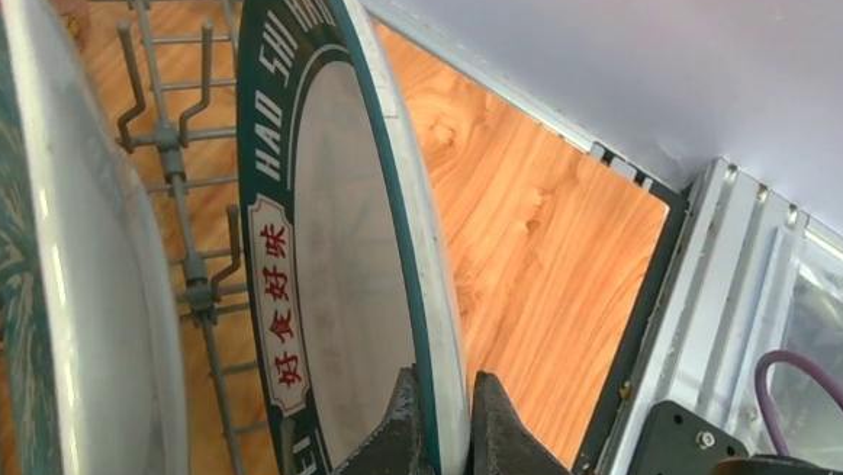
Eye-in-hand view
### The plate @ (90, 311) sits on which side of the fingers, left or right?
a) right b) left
b)

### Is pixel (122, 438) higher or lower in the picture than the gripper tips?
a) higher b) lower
b)

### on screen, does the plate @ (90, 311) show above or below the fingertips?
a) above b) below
a)

